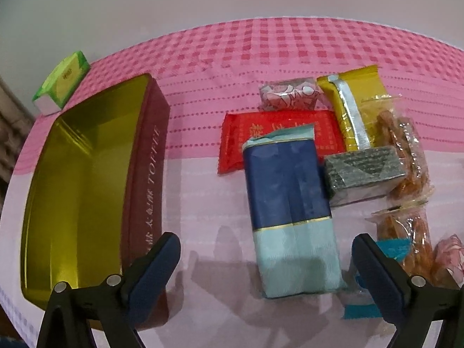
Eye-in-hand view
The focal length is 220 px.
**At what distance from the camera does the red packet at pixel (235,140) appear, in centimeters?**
17.7

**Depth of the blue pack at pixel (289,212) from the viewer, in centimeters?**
13.5

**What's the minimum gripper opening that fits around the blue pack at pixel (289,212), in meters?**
0.052

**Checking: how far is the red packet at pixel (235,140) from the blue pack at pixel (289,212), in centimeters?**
7.8

